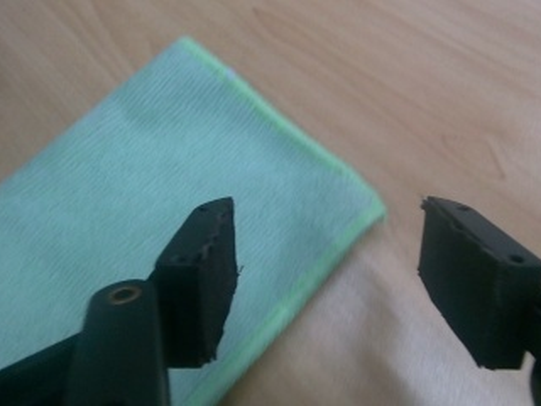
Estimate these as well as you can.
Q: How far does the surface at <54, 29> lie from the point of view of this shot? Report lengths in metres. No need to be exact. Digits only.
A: 0.21
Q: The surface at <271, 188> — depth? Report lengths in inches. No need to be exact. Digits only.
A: 6
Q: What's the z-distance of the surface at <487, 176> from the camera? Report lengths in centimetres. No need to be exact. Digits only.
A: 15
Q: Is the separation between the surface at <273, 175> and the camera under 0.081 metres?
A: No.
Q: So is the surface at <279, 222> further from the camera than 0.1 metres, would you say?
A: Yes.
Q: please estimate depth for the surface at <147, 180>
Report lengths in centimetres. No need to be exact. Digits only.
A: 16
